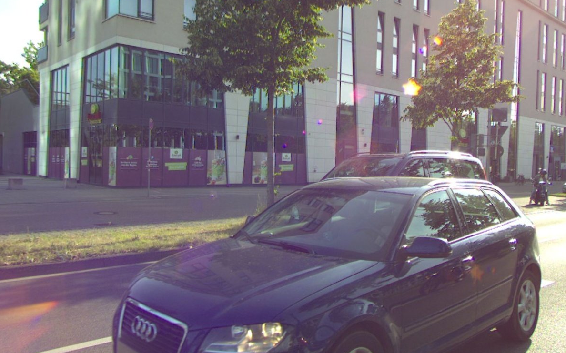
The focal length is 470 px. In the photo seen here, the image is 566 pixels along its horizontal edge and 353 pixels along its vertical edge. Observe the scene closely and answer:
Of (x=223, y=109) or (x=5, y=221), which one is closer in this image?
(x=5, y=221)

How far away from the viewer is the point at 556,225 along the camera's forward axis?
45.7 ft

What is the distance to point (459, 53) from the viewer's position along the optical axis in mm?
17761

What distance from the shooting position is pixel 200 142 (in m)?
25.6

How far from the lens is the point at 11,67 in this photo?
178 feet

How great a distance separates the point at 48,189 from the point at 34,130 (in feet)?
47.6

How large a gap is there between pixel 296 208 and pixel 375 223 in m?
1.39

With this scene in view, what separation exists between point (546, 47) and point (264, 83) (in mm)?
58666

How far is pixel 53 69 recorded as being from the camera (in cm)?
2903

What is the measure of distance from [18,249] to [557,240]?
1063cm

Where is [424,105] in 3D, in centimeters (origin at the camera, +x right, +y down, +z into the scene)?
(517, -253, 1796)

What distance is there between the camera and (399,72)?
3832cm

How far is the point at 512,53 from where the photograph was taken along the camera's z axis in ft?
173

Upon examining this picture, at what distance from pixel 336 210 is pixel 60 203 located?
13883 millimetres

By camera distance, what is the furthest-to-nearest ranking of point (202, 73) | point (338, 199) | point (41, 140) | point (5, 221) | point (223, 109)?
point (41, 140), point (223, 109), point (5, 221), point (202, 73), point (338, 199)

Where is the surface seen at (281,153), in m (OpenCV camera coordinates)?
(-0.14, -1.39, 29.86)

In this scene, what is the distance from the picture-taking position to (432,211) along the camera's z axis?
13.4 ft

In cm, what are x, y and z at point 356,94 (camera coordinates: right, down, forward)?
(526, -573, 3472)

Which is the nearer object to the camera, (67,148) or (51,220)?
(51,220)

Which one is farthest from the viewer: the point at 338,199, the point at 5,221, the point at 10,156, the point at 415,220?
the point at 10,156

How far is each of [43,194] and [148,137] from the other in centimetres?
477

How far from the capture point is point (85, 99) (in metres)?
25.4

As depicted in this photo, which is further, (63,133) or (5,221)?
(63,133)
